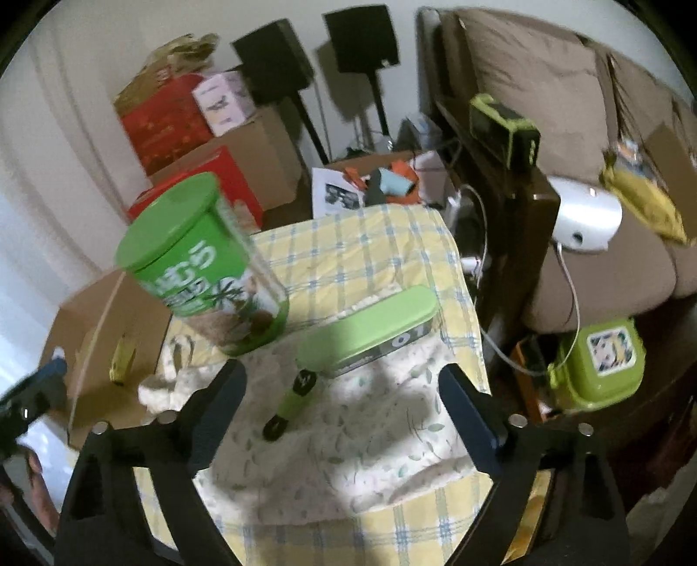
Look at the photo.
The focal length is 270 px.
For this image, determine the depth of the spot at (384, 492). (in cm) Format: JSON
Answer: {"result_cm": 14.2}
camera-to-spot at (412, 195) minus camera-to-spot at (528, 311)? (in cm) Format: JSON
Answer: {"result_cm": 17.1}
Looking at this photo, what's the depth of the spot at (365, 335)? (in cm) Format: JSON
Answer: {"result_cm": 17.7}
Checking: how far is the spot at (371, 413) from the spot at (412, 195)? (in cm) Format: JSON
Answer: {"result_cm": 53.5}
